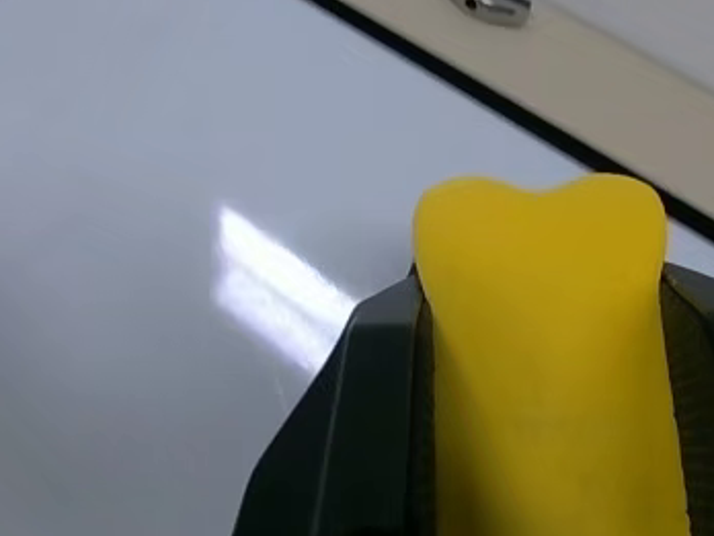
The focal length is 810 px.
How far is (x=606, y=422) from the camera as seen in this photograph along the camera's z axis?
0.087 m

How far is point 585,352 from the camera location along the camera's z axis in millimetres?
91

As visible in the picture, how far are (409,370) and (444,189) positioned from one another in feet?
0.128

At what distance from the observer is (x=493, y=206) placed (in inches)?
4.17

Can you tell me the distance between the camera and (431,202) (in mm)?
108

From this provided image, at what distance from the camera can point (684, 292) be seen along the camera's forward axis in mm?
87

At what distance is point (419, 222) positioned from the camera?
0.104m

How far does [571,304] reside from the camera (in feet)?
0.309

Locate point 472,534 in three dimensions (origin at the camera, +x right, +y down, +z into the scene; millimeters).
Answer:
(12, 27, 83)

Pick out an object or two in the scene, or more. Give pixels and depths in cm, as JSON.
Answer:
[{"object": "yellow eraser", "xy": [550, 415], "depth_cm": 8.7}]

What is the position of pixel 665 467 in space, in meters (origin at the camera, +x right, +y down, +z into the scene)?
(0.033, 0.021, 0.084)

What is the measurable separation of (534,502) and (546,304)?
23 mm

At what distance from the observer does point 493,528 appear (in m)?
0.083

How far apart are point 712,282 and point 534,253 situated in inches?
0.86
